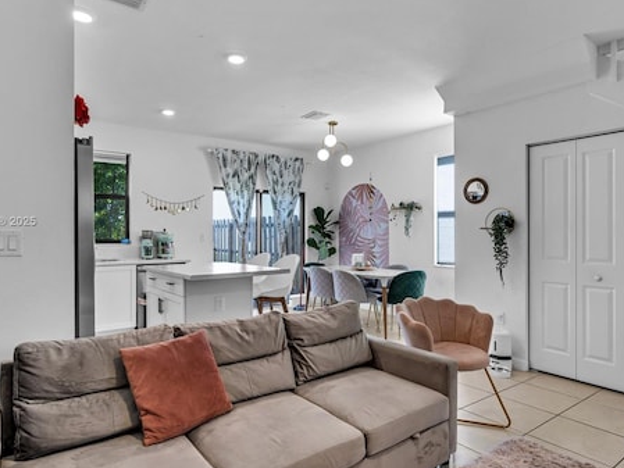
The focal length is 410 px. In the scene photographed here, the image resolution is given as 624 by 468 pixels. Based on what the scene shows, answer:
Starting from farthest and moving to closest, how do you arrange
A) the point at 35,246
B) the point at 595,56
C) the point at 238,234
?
the point at 238,234 > the point at 595,56 > the point at 35,246

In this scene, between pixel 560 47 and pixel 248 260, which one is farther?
pixel 248 260

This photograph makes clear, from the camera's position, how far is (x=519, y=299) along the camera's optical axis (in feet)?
12.8

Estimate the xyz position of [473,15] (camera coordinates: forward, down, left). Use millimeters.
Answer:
(2778, -1476, -1087)

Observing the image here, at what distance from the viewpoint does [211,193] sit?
6.38 meters

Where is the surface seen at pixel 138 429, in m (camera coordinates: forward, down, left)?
(1.77, 0.83, 0.74)

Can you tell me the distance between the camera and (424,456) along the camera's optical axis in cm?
212

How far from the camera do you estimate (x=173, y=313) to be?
3515 millimetres

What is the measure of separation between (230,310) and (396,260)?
11.7ft

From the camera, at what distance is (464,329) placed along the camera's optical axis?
3.11 meters

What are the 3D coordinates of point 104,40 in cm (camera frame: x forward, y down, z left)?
(306, -147, 157)

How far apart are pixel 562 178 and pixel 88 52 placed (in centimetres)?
414

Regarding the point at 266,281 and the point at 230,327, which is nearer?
the point at 230,327

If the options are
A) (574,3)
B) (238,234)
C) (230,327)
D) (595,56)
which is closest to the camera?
(230,327)

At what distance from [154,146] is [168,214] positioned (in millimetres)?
987

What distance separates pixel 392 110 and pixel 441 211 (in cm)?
179

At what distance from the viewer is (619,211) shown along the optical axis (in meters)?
3.37

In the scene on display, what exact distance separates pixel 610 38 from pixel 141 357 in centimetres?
390

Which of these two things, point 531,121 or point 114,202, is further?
point 114,202

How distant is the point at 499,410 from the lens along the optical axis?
306 centimetres

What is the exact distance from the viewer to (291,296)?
24.4 feet

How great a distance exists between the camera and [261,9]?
8.70ft

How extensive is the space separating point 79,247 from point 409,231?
5010mm
